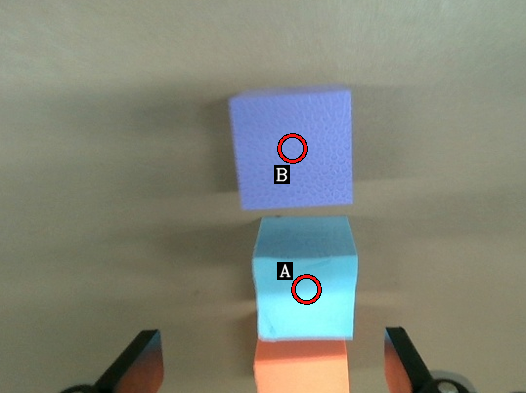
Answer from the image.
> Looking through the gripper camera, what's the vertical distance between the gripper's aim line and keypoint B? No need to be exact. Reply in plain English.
Seen from the wrist camera, keypoint B sits off the gripper axis vertically, at 8 centimetres up.
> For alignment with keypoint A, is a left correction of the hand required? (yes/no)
no
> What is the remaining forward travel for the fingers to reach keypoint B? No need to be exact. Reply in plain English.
For the fingertips to be even with keypoint B, the arm must advance 3 centimetres.
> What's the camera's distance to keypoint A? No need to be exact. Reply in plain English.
The depth of keypoint A is 22 centimetres.
